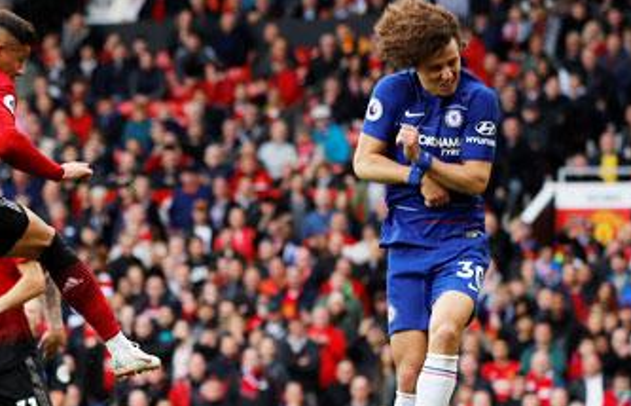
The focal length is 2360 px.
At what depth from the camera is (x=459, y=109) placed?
12.5 metres

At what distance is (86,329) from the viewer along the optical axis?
87.6 ft

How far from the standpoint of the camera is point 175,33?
32482 millimetres

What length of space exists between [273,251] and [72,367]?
2.87m

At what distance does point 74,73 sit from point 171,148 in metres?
3.57

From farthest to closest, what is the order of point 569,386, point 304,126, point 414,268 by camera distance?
point 304,126 > point 569,386 > point 414,268

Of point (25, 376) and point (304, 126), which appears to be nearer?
point (25, 376)

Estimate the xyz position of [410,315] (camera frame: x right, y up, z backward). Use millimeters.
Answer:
(508, -605, -12670)

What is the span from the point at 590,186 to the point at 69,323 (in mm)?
6356

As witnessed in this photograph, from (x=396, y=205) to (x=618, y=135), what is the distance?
16247mm

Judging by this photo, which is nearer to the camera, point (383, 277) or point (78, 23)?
point (383, 277)

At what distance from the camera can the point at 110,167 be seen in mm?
30352

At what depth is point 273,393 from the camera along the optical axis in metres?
25.5

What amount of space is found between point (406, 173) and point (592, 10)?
57.7 ft

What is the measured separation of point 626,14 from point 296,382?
24.0ft

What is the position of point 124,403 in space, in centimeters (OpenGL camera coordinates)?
(-210, -220, -2583)

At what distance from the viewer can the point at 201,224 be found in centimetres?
2865

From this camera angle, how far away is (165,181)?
29.8 meters

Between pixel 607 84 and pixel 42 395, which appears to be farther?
pixel 607 84

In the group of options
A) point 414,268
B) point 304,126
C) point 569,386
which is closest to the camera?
point 414,268

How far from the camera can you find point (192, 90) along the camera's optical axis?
1241 inches

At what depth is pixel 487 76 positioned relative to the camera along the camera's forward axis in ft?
94.7

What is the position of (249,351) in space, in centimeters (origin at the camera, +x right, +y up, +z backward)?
(-72, -161, -2553)
